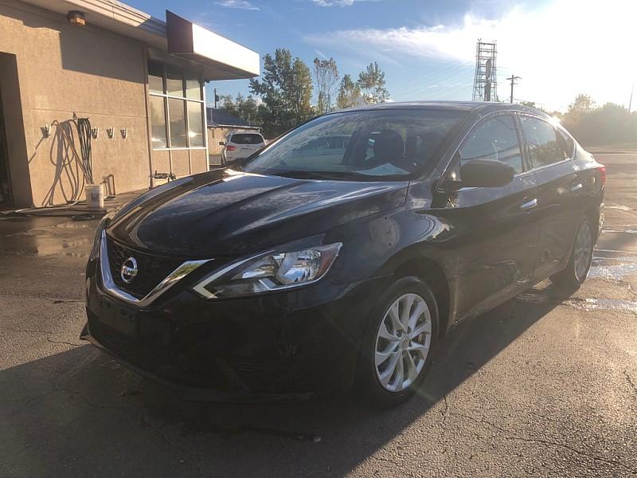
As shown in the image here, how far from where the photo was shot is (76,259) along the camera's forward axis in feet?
21.4

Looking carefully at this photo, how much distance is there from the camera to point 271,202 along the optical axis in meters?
2.89

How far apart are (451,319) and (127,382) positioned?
208 centimetres

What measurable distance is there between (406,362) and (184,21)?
38.2ft

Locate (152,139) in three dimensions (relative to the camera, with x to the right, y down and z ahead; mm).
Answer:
(-4481, -2697, 14148)

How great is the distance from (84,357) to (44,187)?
8.28 meters

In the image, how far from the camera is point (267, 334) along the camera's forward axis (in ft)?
7.84

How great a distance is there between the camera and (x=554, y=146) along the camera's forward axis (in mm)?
4750

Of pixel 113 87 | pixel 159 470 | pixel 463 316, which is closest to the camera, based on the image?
pixel 159 470

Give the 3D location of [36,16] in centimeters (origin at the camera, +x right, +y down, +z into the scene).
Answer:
(-541, -426, 1004)

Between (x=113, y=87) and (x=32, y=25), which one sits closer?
(x=32, y=25)

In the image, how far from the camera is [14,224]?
29.0 ft

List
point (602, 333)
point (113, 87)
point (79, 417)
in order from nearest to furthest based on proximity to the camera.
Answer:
point (79, 417)
point (602, 333)
point (113, 87)

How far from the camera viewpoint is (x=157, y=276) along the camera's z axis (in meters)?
2.54

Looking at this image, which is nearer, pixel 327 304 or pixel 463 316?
pixel 327 304

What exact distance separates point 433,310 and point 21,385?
257 cm

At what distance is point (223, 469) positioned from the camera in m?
2.44

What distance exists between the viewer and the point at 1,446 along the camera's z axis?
103 inches

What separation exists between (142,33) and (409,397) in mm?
11868

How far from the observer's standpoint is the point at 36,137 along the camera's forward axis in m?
10.3

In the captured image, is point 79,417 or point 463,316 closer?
point 79,417

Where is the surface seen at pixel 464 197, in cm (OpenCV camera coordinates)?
(94, -27, 339)

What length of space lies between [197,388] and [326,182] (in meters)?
1.46
